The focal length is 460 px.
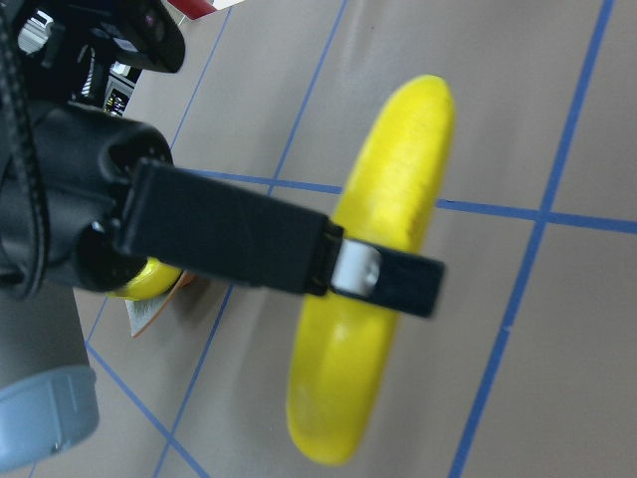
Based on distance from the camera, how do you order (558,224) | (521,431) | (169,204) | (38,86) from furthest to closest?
1. (558,224)
2. (521,431)
3. (38,86)
4. (169,204)

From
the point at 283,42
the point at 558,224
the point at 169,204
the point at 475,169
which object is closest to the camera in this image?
the point at 169,204

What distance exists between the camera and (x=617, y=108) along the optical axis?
1.292 feet

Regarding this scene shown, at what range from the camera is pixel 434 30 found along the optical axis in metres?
0.575

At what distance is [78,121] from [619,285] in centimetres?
37.5

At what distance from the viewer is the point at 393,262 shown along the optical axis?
154 millimetres

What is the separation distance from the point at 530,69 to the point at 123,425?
775 mm

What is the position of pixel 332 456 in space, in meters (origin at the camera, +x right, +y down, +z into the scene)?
(0.006, 0.091, 0.190)

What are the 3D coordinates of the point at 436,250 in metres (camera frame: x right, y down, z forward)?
(0.120, 0.013, 0.468)

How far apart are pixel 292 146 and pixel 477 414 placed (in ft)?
1.500

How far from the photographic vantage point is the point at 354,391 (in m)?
0.180

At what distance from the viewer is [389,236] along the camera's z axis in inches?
6.92

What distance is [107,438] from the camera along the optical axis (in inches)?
30.48

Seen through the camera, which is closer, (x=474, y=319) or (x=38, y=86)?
(x=38, y=86)

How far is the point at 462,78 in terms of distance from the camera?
1.706 ft

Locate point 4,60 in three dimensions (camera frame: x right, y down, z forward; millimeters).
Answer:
(-104, -58, 150)

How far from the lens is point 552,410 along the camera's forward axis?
0.352 m

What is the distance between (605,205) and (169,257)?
36.7 centimetres

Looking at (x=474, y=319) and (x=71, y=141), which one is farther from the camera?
(x=474, y=319)

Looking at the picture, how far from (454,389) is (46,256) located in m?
0.349

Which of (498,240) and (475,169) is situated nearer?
(498,240)

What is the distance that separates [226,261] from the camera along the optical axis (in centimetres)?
14.1

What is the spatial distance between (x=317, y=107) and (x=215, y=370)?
0.410 meters
